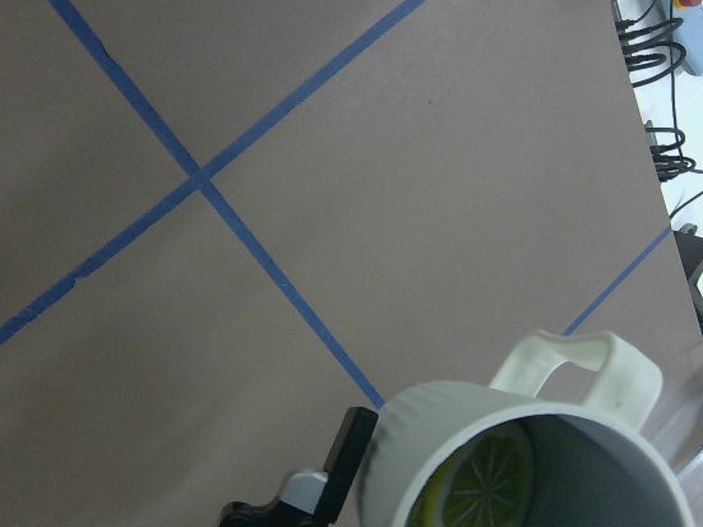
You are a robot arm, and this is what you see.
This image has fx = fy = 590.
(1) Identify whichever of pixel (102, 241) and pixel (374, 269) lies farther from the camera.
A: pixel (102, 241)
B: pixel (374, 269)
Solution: B
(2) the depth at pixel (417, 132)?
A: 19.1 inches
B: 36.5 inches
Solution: A
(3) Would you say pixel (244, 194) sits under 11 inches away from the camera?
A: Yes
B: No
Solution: B
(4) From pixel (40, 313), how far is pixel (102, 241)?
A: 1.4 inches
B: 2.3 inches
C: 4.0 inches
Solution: B
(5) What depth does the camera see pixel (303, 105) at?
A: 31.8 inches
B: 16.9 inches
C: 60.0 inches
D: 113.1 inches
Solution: B
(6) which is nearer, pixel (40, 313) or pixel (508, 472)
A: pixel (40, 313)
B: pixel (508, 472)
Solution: B
